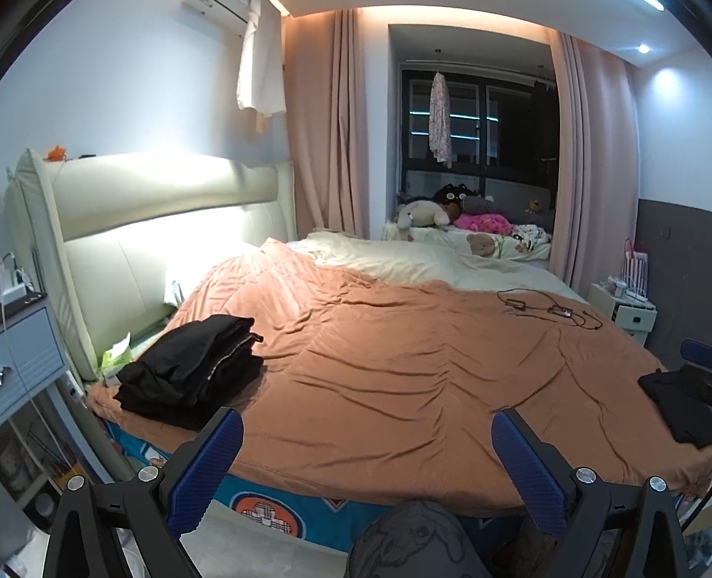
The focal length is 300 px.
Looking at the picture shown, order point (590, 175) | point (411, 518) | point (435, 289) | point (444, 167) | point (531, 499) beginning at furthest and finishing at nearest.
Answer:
point (444, 167) > point (590, 175) > point (435, 289) > point (411, 518) > point (531, 499)

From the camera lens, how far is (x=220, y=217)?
1.267 metres

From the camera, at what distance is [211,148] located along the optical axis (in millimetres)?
1283

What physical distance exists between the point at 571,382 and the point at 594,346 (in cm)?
28.1

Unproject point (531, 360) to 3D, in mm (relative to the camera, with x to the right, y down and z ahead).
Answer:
(486, 187, 710)

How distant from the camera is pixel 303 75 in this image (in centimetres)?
170.2

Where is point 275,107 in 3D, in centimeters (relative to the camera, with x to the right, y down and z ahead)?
(-46.3, -105.6, 146.3)

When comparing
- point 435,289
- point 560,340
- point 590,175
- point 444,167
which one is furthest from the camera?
point 444,167

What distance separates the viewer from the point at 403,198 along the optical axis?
92.91 inches

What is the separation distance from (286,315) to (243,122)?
1.286m

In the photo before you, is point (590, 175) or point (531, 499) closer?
point (531, 499)

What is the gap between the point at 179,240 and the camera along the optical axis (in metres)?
1.001

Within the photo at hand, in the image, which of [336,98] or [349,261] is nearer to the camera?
[349,261]

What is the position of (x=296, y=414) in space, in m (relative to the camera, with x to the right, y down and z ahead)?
(-0.116, 0.236, 0.527)

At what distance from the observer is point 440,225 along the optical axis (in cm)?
187.9

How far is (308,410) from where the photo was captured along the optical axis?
21.29 inches

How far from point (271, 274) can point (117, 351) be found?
621mm

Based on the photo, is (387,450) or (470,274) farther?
(470,274)

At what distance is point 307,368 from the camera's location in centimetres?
68.9

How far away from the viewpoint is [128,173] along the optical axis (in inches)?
28.97

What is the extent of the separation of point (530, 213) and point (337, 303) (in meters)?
1.678

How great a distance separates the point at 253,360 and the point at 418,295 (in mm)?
706

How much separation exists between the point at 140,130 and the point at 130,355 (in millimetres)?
885
